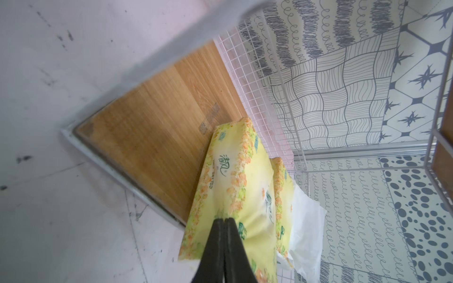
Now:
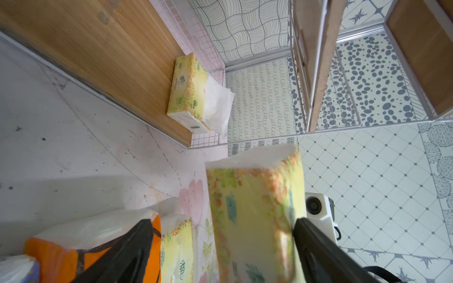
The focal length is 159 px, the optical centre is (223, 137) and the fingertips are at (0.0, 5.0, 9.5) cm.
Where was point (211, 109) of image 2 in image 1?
[296, 233]
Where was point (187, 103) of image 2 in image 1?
[274, 232]
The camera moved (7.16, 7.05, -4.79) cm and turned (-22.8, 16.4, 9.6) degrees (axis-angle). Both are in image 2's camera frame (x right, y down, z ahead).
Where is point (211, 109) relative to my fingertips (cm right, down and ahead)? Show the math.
Same point in image 1: (296, 233)
Lens distortion: small, but non-square pixels can throw off triangulation
Estimated depth ≈ 33.8 cm
Right of the camera ≈ -2.7 cm
Down from the camera ≈ -5.7 cm
Offset = (right, down, depth) - fingertips = (-2.7, -5.7, 33.8) - (0.0, 5.0, 9.5) = (-2.7, -10.7, 24.3) cm
If I closed now, would that point be between the fingertips? no
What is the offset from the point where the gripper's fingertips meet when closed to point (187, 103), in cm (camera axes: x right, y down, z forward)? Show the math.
Same point in image 1: (274, 232)
Lens distortion: small, but non-square pixels can throw off triangulation
Estimated depth ≈ 27.1 cm
Right of the camera ≈ -6.2 cm
Down from the camera ≈ -5.5 cm
Offset = (right, down, depth) - fingertips = (-6.2, -5.5, 27.1) - (0.0, 5.0, 9.5) = (-6.2, -10.5, 17.6) cm
If I closed now, would that point be between the fingertips? no
